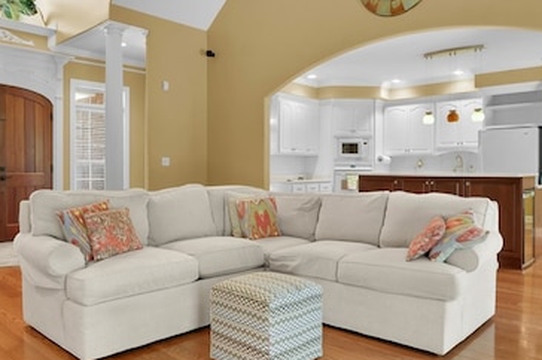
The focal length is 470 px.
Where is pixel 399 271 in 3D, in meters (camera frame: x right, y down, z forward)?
(0.79, 0.56, 2.90)

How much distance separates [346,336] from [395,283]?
522mm

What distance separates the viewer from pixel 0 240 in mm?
6893

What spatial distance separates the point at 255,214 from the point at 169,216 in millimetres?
742

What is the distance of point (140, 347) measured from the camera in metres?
2.95

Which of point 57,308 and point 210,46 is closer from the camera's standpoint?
point 57,308

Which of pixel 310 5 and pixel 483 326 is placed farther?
pixel 310 5

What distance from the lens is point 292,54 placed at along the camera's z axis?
576 cm

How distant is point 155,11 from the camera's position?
19.1 ft

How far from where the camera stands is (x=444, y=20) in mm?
4498

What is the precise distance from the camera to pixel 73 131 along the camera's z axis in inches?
295

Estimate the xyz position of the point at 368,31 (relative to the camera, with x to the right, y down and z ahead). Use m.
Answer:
(1.05, -1.60, 5.04)

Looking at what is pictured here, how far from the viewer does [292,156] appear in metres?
9.65

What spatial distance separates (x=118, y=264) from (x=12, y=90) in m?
5.23

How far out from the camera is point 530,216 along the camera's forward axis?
5.38 metres

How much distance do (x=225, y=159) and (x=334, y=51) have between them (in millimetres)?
2120

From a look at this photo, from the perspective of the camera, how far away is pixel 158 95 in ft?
19.5

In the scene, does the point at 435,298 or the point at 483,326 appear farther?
the point at 483,326

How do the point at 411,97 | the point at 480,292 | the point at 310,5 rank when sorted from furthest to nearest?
the point at 411,97 > the point at 310,5 > the point at 480,292

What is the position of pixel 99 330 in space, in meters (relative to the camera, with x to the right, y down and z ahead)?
(-0.98, 0.86, 2.68)

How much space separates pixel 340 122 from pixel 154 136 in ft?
15.6

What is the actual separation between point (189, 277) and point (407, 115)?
287 inches

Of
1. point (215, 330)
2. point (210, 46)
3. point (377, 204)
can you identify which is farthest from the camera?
point (210, 46)
